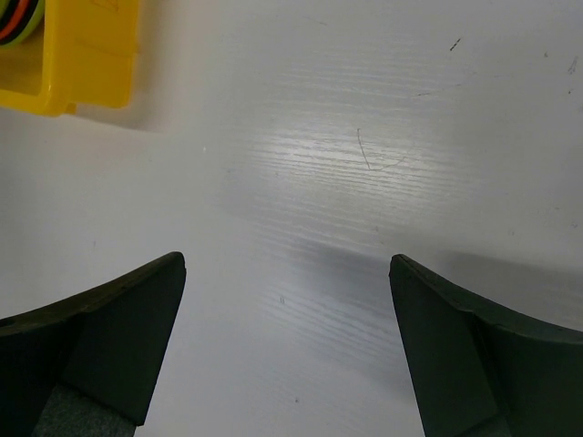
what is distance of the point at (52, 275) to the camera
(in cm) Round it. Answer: 34
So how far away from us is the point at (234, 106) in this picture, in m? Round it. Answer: 0.22
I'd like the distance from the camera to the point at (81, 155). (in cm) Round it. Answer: 30
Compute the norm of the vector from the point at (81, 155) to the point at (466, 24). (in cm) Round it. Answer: 30
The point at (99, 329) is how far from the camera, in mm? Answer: 87
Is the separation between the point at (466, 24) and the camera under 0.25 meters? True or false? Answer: True.
